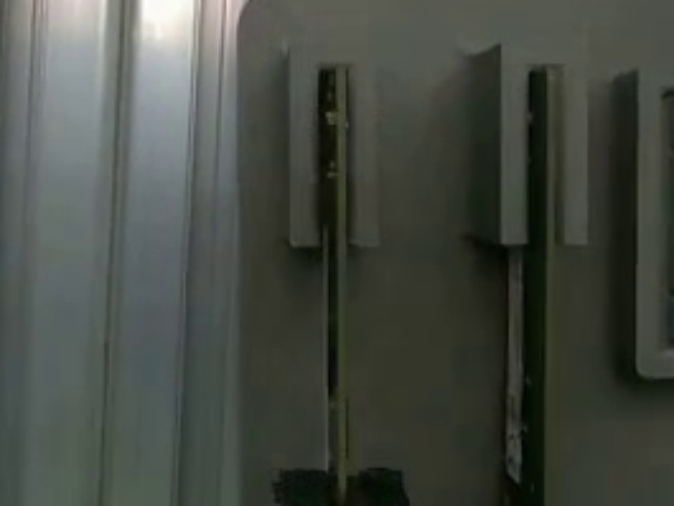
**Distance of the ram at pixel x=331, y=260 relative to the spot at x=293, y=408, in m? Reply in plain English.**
Straight-line distance, the spot at x=293, y=408 to the ram at pixel x=331, y=260: 0.033 metres.

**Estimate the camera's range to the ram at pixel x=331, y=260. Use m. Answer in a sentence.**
From the viewpoint of this photo, the ram at pixel x=331, y=260 is 0.180 metres away.

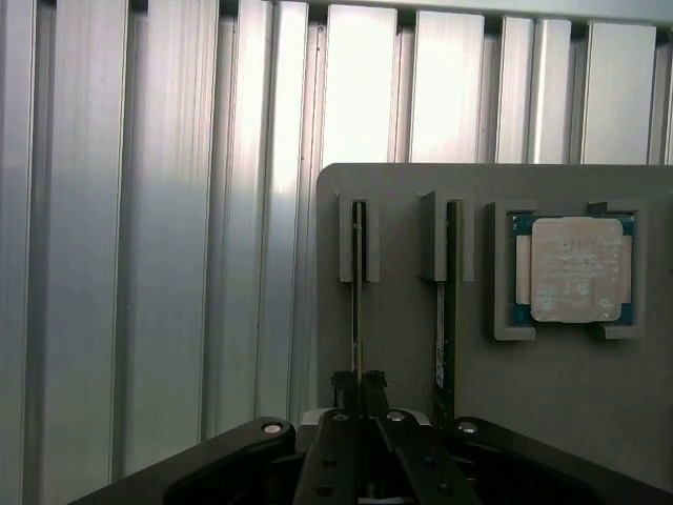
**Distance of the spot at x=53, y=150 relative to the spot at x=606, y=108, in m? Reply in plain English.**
Straight-line distance, the spot at x=606, y=108 to the spot at x=53, y=150: 0.252 metres.

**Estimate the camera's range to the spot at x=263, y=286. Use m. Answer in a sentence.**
From the viewpoint of this photo, the spot at x=263, y=286 is 0.186 metres away.

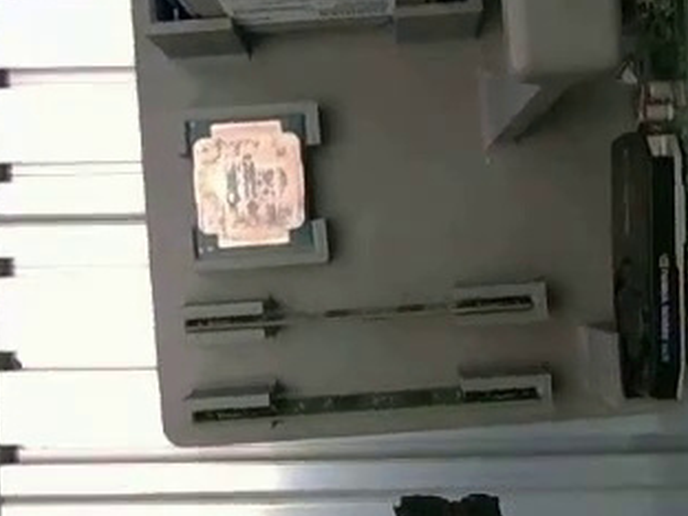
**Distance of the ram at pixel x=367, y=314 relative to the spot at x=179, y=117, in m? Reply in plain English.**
Straight-line distance, the spot at x=179, y=117 to the ram at pixel x=367, y=314: 0.109 metres.

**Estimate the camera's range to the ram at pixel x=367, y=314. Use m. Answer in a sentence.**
From the viewpoint of this photo, the ram at pixel x=367, y=314 is 0.355 metres away.

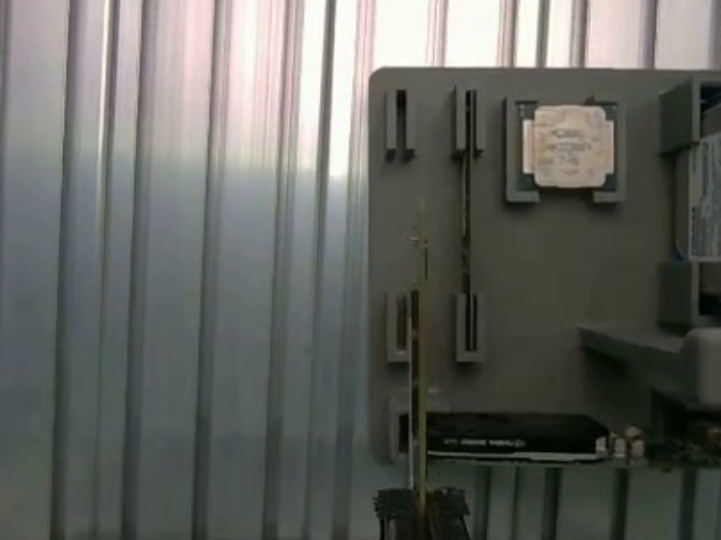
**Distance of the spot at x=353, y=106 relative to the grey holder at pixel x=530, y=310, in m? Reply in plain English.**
Straight-line distance, the grey holder at pixel x=530, y=310 to the spot at x=353, y=106: 0.149 metres.

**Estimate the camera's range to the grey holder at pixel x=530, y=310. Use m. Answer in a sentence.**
From the viewpoint of this photo, the grey holder at pixel x=530, y=310 is 0.384 metres away.

